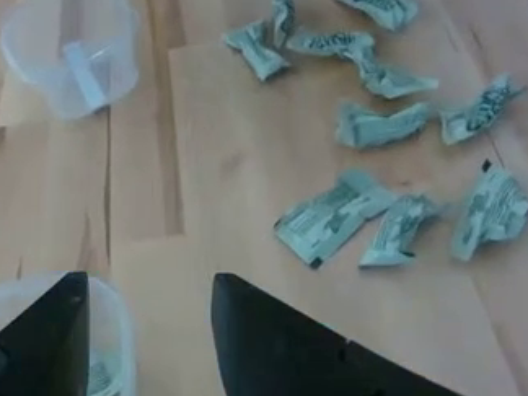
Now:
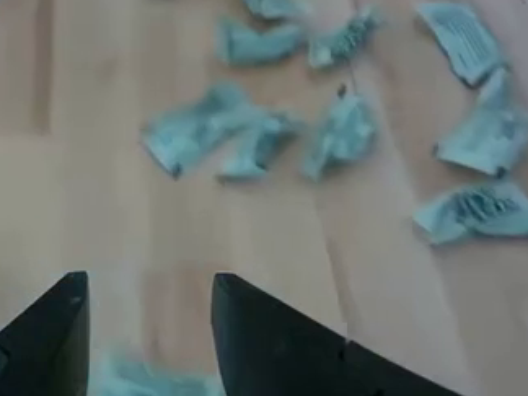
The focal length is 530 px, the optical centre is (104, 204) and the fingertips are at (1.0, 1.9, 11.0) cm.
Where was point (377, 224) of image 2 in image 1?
out of view
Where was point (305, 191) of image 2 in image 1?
[462, 276]
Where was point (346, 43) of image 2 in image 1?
[483, 114]
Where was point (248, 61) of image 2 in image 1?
[376, 144]
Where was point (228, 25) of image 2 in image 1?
[350, 109]
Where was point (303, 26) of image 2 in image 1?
[432, 102]
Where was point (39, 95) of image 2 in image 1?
[170, 198]
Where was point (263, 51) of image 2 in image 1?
[391, 132]
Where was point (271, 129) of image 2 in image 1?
[412, 212]
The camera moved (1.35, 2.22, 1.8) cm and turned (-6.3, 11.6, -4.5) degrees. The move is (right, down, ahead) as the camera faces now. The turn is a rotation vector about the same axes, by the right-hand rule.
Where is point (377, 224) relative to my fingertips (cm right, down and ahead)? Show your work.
Same point in image 1: out of view, so can't triangulate
Estimated depth ≈ 24.3 cm
Right of the camera = (x - centre x) × depth / focal length = (377 - 104) × 24.3 / 530 = 12.5 cm
Down from the camera = (y - centre y) × depth / focal length = (224 - 204) × 24.3 / 530 = 0.9 cm
From the fingertips = (right, down, depth) - fingertips = (12.5, 0.9, 24.3) - (1.0, 1.9, 11.0) = (11.5, -1.0, 13.3) cm
Between the fingers? no
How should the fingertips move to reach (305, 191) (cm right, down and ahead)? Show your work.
Same point in image 1: (462, 276)
Lens distortion: small
Without the rotation = (462, 276) rotated by (6.3, -11.6, 4.5) degrees = (317, 234)
Disparity in y = 234 - 191 = 43 px
Pixels from centre = 234 - 204 = 30 px
Depth = (focal length × move down - pixels from centre × move ahead) / disparity = (530 × 2.22 - 30 × 1.8) / 43 = (1176.6 - 54) / 43 = 1122.6 / 43 = 26.1 cm
Right of the camera = (x - centre x) × depth / focal length = (305 - 104) × 26.1 / 530 = 9.9 cm
Down from the camera = (y - centre y) × depth / focal length = (191 - 204) × 26.1 / 530 = -0.6 cm
From the fingertips = (right, down, depth) - fingertips = (9.9, -0.6, 26.1) - (1.0, 1.9, 11.0) = (8.9, -2.5, 15.1) cm
Between the fingers? no
